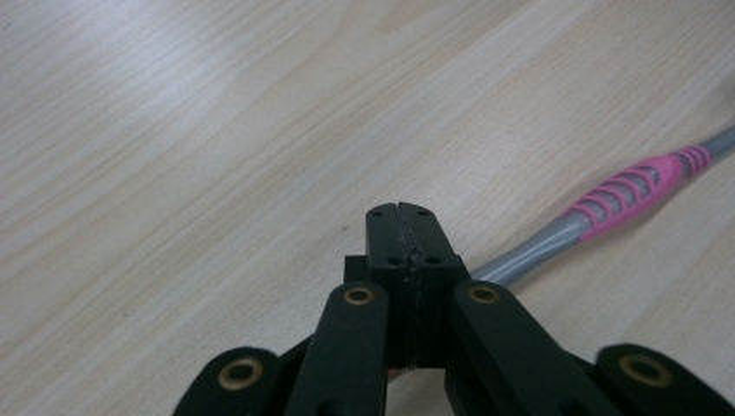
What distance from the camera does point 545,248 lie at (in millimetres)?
109

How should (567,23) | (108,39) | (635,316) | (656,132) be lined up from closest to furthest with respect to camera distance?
(635,316), (656,132), (567,23), (108,39)

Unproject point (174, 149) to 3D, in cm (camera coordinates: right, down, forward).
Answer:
(-7.6, -2.3, 14.7)

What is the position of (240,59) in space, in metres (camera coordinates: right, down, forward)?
(-0.055, -0.064, 0.162)

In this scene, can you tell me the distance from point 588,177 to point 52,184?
0.20 m

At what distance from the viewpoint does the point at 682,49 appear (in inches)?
5.34

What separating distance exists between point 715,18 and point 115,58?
248mm

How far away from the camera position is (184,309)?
121 millimetres

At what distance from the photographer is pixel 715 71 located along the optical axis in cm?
13.1

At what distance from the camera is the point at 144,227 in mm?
135

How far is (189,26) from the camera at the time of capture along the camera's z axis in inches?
6.88

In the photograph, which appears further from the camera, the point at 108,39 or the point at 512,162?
the point at 108,39

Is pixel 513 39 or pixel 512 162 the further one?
pixel 513 39

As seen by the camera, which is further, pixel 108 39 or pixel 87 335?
pixel 108 39

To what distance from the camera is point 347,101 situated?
5.74 inches

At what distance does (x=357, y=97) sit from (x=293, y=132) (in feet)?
0.09

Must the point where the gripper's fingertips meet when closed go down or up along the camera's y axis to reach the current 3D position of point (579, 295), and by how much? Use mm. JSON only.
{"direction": "down", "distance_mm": 18}

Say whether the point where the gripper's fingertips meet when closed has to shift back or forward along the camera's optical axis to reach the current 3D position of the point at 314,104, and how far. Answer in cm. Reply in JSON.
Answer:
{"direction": "forward", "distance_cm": 3.3}

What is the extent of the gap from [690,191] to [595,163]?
0.03 m

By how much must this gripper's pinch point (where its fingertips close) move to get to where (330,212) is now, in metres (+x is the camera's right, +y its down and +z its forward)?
(-0.022, -0.006, 0.014)

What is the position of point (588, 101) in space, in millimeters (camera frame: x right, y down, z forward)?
(78, -38, 132)

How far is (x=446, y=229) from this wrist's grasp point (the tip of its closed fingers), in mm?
17

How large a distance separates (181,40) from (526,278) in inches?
6.93

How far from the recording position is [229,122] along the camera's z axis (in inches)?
5.87

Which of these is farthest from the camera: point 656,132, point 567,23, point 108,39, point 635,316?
point 108,39

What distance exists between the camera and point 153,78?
16.4cm

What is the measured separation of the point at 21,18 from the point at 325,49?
0.17 metres
